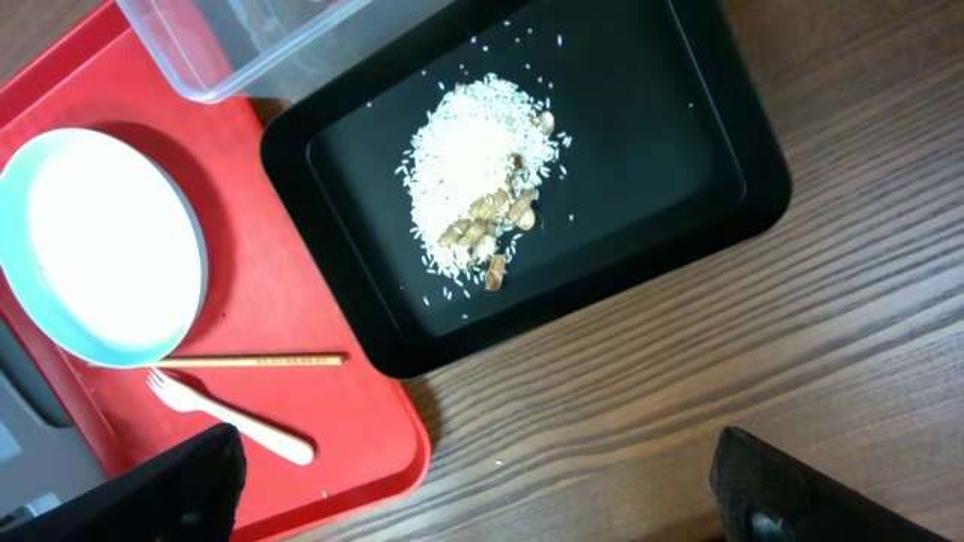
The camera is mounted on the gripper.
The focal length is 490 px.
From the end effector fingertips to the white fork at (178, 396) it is 41 centimeters.
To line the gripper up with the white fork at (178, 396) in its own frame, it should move 25 centimeters to the left and 19 centimeters down.
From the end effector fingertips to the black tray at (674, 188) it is 25 centimeters.
